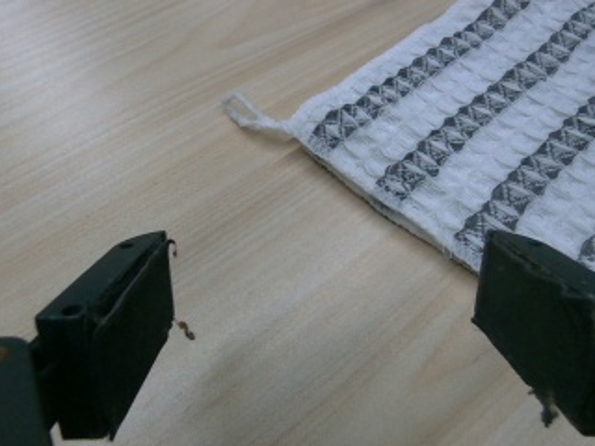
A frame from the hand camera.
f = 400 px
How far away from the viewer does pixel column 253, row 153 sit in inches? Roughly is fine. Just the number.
6
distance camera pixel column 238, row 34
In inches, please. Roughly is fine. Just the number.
8
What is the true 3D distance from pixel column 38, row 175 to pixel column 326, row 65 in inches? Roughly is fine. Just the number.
5
